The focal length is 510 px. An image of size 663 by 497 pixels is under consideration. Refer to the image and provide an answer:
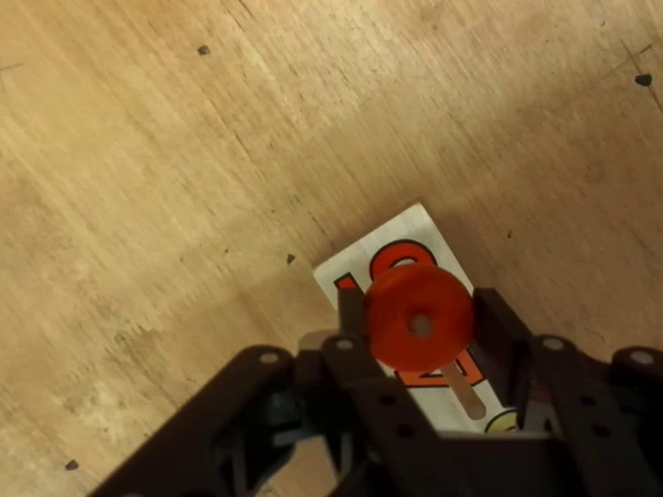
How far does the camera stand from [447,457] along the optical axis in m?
0.079

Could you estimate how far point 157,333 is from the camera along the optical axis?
0.226 meters

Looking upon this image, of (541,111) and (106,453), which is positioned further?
(106,453)

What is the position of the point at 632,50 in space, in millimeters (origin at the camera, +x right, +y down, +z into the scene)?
(122, -80, 207)

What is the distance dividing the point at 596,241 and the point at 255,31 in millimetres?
169

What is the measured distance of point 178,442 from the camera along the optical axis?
91mm

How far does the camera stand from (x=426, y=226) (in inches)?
8.39

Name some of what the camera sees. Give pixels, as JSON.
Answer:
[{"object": "red ring", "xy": [418, 293]}]

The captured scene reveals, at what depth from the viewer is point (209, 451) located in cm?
8.8

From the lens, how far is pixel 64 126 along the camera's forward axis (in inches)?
8.30

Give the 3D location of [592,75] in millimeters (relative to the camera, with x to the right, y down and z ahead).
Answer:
(107, -71, 208)

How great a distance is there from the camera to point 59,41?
8.09 inches

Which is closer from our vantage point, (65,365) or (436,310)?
(436,310)

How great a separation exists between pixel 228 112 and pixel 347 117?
50mm

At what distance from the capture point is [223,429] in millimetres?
94

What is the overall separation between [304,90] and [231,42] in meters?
0.035

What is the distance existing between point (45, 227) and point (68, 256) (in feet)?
0.051
